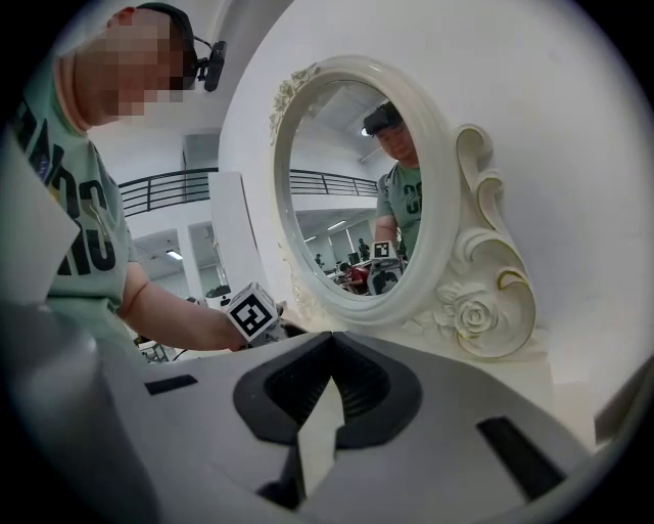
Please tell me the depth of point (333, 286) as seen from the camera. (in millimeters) About 463mm
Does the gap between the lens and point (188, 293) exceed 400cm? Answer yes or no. No
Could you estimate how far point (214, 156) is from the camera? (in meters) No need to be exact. About 2.92m
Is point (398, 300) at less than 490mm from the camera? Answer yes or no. Yes
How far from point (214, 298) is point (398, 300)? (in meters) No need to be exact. About 2.55m
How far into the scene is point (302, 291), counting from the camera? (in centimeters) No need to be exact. About 54cm
